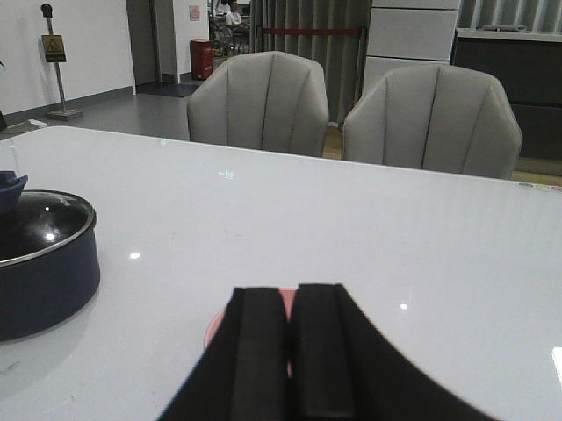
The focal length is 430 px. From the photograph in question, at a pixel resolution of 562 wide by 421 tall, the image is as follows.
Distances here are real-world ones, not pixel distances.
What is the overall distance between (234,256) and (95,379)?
9.08 inches

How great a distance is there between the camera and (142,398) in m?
0.36

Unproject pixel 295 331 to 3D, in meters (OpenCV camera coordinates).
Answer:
(0.004, 0.031, 0.101)

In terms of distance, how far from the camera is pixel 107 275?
52.5 cm

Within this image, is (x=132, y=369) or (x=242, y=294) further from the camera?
(x=132, y=369)

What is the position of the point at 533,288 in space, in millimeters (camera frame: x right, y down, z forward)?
(307, 107, 525)

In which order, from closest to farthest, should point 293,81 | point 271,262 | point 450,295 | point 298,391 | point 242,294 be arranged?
point 298,391
point 242,294
point 450,295
point 271,262
point 293,81

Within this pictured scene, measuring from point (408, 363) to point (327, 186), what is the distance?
28.85 inches

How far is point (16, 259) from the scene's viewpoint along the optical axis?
1.291ft

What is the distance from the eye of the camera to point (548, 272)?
0.56 metres

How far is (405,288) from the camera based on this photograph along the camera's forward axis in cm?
51.8

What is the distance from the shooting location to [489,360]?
0.41 m

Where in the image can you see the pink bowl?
(212, 329)

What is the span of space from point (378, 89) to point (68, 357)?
3.575 feet

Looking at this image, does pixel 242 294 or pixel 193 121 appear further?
pixel 193 121

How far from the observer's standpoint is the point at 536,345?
436 millimetres

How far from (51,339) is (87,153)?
1.980 feet

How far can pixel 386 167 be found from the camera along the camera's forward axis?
2.969 feet

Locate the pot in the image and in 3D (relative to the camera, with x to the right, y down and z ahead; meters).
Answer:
(39, 281), at (-0.223, 0.076, 0.409)
